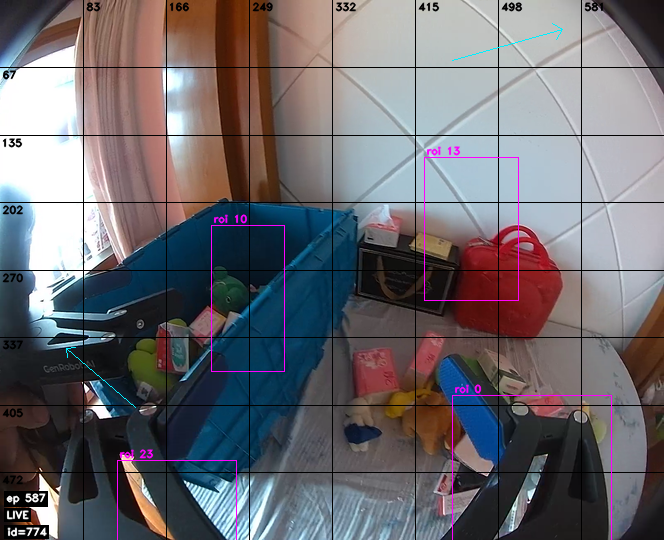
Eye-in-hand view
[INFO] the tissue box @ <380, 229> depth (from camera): 25.4 inches
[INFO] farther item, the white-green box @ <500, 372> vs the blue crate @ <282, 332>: the white-green box
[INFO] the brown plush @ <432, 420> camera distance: 14.1 inches
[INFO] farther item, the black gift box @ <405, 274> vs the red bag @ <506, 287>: the black gift box
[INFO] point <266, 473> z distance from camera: 14.5 inches
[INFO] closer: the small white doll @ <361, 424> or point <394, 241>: the small white doll @ <361, 424>
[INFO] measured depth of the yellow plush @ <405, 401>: 17.6 inches
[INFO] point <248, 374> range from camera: 11.0 inches
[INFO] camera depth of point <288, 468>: 14.9 inches
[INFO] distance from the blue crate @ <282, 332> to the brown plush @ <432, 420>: 11.3 inches
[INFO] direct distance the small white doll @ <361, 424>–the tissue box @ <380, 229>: 18.3 inches
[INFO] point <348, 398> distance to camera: 20.0 inches
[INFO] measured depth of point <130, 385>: 14.6 inches
